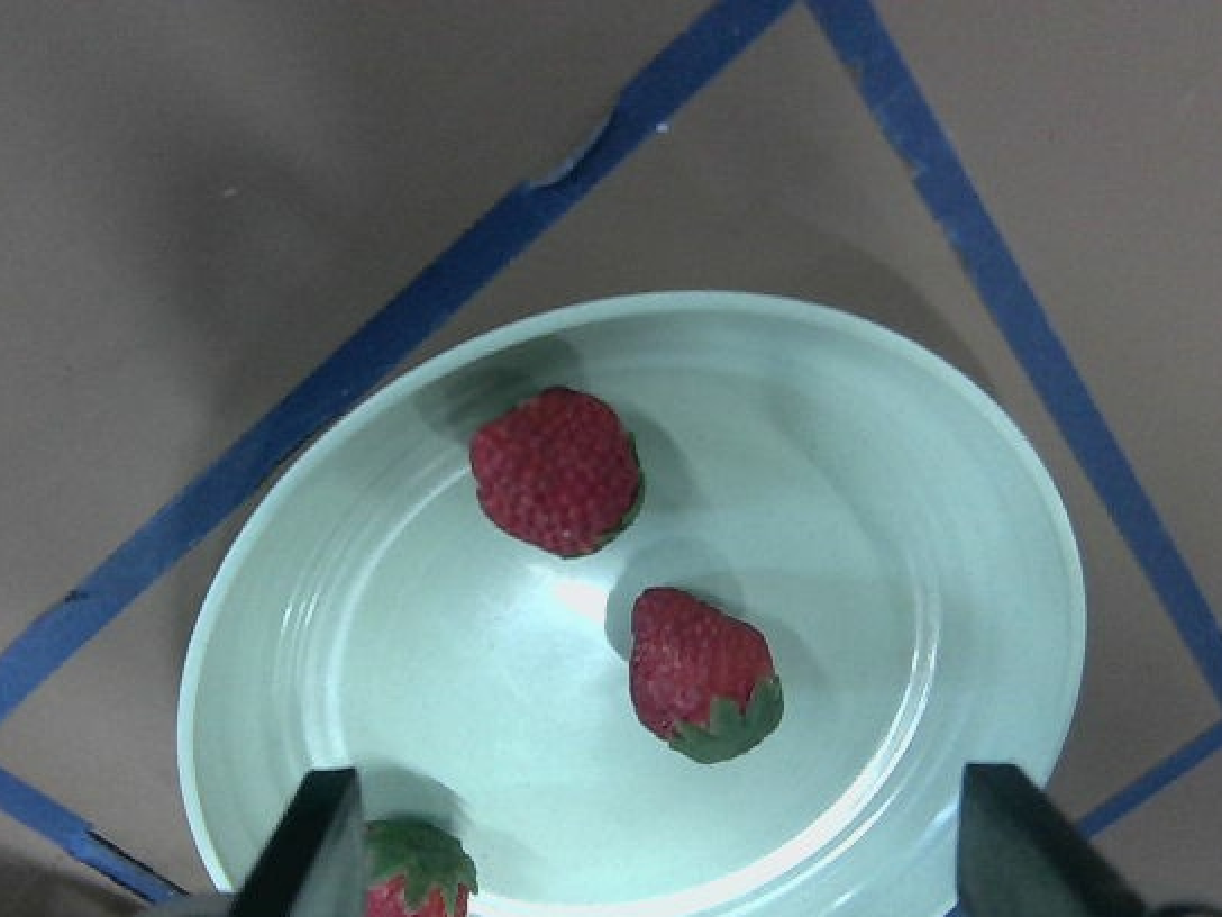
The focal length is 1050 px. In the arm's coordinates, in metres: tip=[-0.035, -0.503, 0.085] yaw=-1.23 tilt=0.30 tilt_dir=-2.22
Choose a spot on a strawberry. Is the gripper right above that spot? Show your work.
Strawberry: pixel (553, 461)
Going straight down, the gripper lands at: (585, 564)
Error right in the picture: about -0.008 m
Error up in the picture: about 0.031 m
Picture right, in the arm's axes = (cos(yaw), sin(yaw)) = (cos(-1.23), sin(-1.23)) = (0.334, -0.942)
Picture up, in the arm's axes = (-sin(yaw), cos(yaw)) = (0.942, 0.334)
Move = error right * picture right + error up * picture up = -0.008 * (0.334, -0.942) + 0.031 * (0.942, 0.334) = (0.027, 0.018) m
Target = tip + move = (-0.035, -0.503) + (0.027, 0.018) = (-0.008, -0.485) m
Distance to move = sqrt(0.027^2 + 0.018^2) = 0.032 m
Lined up (within 0.02 m)? 0.032 >= 0.02, so no
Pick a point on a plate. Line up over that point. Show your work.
Plate: pixel (843, 493)
Going straight down, the gripper lands at: (585, 564)
Error right in the picture: about 0.057 m
Error up in the picture: about 0.013 m
Picture right, in the arm's axes = (cos(yaw), sin(yaw)) = (cos(-1.23), sin(-1.23)) = (0.334, -0.942)
Picture up, in the arm's axes = (-sin(yaw), cos(yaw)) = (0.942, 0.334)
Move = error right * picture right + error up * picture up = 0.057 * (0.334, -0.942) + 0.013 * (0.942, 0.334) = (0.031, -0.049) m
Target = tip + move = (-0.035, -0.503) + (0.031, -0.049) = (-0.004, -0.552) m
Distance to move = sqrt(0.031^2 + (-0.049)^2) = 0.058 m
Lined up to begin with (within 0.02 m)? 0.058 >= 0.02, so no
